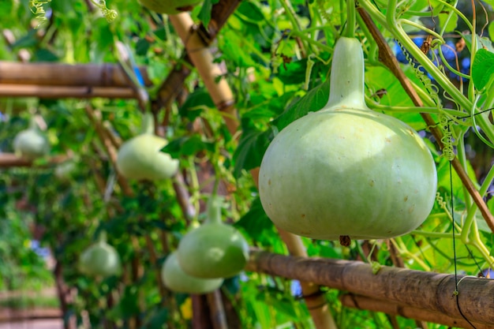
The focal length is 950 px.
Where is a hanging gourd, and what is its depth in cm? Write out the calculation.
Pixel: (347, 166)
Edge pixels: (344, 37), (349, 242)
Size in the image = sqrt((349 - 344)^2 + (242 - 37)^2) = 205 px
Actual size: about 26.4 cm
Depth = focal length * actual size / size in the image = 950 * 26.4 / 205 = 122.3 cm
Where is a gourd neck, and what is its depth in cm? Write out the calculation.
Pixel: (347, 76)
Edge pixels: (346, 107), (349, 38)
Size in the image = sqrt((349 - 346)^2 + (107 - 38)^2) = 69 px
Actual size: about 9.5 cm
Depth = focal length * actual size / size in the image = 950 * 9.5 / 69 = 130.8 cm
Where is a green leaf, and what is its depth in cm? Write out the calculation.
Pixel: (305, 106)
Edge pixels: (276, 125), (328, 88)
Size in the image = sqrt((328 - 276)^2 + (125 - 88)^2) = 64 px
Actual size: about 9.6 cm
Depth = focal length * actual size / size in the image = 950 * 9.6 / 64 = 142.5 cm
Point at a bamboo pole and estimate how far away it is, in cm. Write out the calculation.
Pixel: (207, 68)
Edge pixels: (178, 14), (237, 128)
Size in the image = sqrt((237 - 178)^2 + (128 - 14)^2) = 128 px
Actual size: about 26.6 cm
Depth = focal length * actual size / size in the image = 950 * 26.6 / 128 = 197.4 cm
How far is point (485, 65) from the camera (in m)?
1.262
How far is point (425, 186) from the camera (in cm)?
122.6
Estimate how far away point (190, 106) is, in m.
2.150
